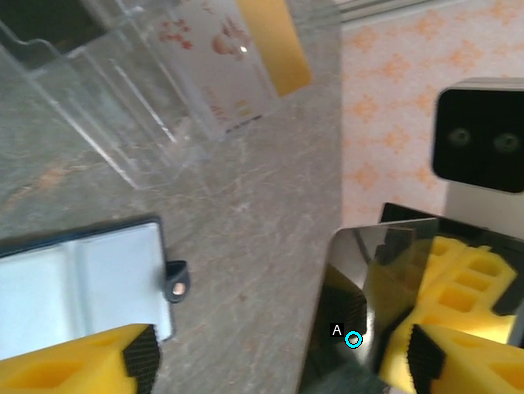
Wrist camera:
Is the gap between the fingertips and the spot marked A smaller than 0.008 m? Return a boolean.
False
